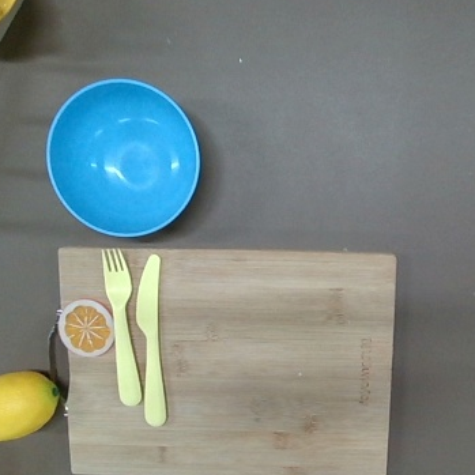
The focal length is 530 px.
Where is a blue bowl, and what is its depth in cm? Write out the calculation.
Position in the image: (121, 140)
Opposite edges: (123, 79), (123, 236)
Span in pixels = 236 - 79 = 157 px
Real span ≈ 13.5 cm
Depth = focal length × real span / span in pixels = 530 × 13.5 / 157 = 45.6 cm
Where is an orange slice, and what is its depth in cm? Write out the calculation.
Position in the image: (85, 324)
Opposite edges: (86, 300), (86, 355)
Span in pixels = 355 - 300 = 55 px
Real span ≈ 5.6 cm
Depth = focal length × real span / span in pixels = 530 × 5.6 / 55 = 54.0 cm
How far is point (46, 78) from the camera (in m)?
0.501
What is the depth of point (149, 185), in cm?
50.3
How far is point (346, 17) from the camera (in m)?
0.490
